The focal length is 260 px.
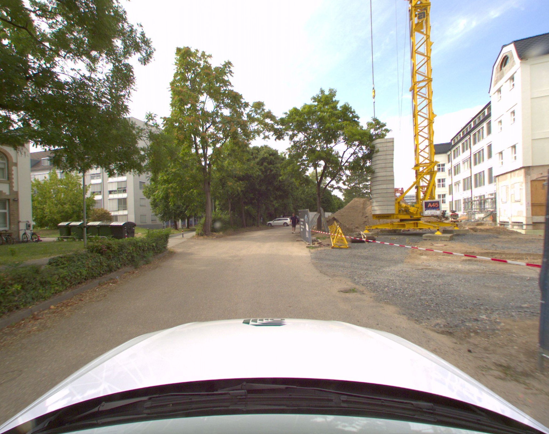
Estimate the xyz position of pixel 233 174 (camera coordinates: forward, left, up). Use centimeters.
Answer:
(2016, 325, 330)

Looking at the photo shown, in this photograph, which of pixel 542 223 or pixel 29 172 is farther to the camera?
pixel 29 172

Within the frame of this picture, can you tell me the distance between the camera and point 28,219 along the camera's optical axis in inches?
753

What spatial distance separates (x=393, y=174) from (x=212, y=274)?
48.7 ft

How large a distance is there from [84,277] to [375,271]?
7506 mm

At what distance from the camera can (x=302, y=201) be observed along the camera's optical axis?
226ft

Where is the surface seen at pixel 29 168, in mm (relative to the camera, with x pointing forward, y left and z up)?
(19262, 19220, 3763)

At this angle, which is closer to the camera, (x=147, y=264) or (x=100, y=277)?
(x=100, y=277)

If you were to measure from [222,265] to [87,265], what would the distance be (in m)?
3.85

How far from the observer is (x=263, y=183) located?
109ft

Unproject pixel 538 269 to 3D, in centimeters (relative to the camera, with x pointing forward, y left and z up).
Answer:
(276, -266, -53)

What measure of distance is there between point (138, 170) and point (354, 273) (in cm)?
853

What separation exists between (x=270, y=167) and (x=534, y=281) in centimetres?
2862

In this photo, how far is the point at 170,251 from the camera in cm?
1166

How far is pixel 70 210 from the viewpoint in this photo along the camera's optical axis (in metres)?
32.6

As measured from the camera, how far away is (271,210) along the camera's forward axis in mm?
51026

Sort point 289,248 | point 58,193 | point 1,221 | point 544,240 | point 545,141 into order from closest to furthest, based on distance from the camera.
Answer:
point 544,240
point 289,248
point 1,221
point 545,141
point 58,193

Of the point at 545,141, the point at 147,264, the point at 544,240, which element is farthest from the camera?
the point at 545,141

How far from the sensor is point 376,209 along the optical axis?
18.4m

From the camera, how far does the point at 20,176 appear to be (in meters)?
18.7

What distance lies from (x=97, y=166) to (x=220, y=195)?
15538mm

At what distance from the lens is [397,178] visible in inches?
746
